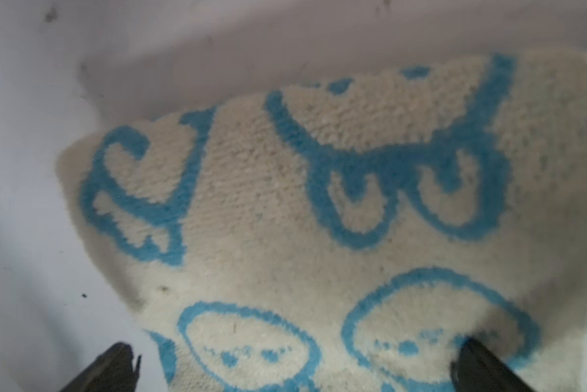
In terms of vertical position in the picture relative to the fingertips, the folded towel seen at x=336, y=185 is further up.
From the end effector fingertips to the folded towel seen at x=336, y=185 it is 5 cm.
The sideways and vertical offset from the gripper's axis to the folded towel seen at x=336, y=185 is 1 cm to the right and 5 cm up.
